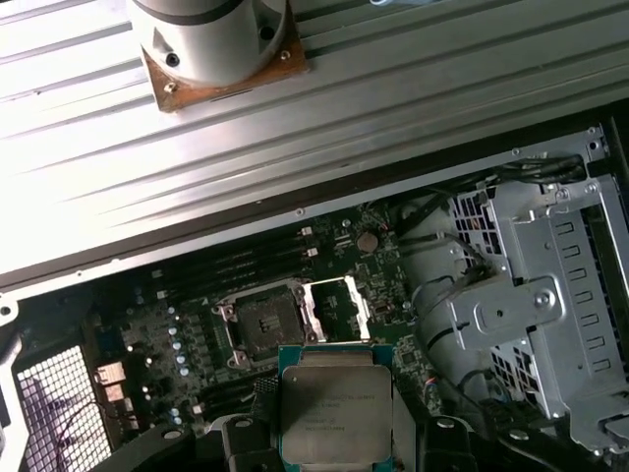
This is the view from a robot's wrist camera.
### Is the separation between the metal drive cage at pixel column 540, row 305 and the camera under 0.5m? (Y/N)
Y

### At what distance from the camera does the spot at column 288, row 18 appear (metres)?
0.397

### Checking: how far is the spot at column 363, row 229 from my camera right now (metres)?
0.387

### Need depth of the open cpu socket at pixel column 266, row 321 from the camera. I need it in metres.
0.383

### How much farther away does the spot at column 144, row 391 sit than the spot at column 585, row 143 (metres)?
0.127

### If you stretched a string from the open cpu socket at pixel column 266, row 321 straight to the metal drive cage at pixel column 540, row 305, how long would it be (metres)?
0.240

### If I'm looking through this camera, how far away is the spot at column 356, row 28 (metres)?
0.409

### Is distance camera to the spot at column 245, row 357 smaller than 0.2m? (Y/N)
N

